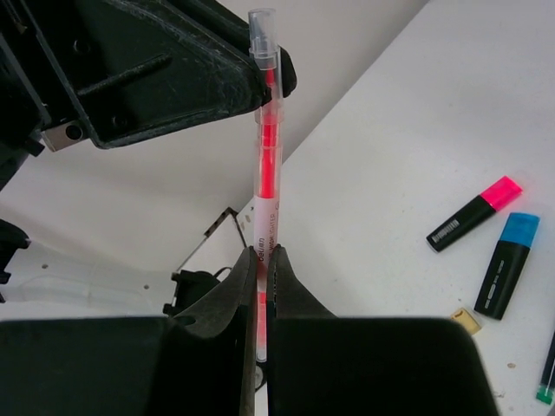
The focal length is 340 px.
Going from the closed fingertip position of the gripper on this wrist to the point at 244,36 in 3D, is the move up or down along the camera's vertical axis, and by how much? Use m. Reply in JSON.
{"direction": "up", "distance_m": 0.077}

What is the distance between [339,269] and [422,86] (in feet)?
1.040

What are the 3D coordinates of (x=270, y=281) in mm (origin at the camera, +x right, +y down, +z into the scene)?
(-3, 21, 104)

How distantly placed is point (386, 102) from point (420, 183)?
0.199 m

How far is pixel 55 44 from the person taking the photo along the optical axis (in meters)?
0.125

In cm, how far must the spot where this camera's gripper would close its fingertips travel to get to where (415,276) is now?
29.3

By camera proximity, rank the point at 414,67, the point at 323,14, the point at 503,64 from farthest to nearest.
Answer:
the point at 323,14, the point at 414,67, the point at 503,64

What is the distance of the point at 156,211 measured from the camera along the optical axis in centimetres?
74.5

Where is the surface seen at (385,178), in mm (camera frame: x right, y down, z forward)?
(154, -45, 496)

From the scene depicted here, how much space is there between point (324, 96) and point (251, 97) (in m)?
0.650

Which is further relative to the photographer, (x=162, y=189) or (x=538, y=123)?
(x=162, y=189)

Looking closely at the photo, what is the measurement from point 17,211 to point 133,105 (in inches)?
27.10

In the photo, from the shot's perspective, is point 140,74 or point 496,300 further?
point 496,300

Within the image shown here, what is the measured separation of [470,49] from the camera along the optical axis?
49.9cm

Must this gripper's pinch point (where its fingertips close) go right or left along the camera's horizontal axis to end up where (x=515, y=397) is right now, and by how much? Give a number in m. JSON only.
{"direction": "right", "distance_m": 0.197}

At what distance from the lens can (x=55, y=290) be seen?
1.354 feet

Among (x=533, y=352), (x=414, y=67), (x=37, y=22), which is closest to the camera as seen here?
(x=37, y=22)

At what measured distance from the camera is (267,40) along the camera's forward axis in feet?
0.335

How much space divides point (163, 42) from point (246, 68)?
1.30 inches

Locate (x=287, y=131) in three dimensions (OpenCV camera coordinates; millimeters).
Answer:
(18, -169, 732)

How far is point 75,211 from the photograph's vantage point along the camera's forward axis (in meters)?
0.693

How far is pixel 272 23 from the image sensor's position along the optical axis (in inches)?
3.98

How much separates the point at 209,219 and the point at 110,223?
0.687 ft

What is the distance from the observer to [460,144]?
433 millimetres

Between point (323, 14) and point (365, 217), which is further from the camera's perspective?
point (323, 14)

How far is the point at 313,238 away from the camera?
544 millimetres

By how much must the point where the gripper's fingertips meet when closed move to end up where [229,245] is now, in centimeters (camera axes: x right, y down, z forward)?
(-9.8, 5.4, 56.1)
